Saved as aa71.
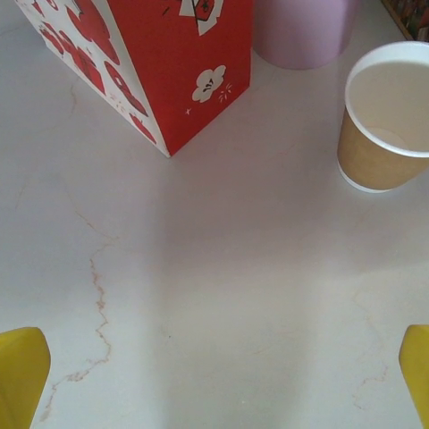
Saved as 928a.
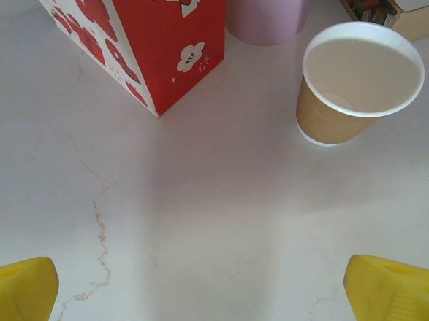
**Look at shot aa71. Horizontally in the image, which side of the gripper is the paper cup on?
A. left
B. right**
B

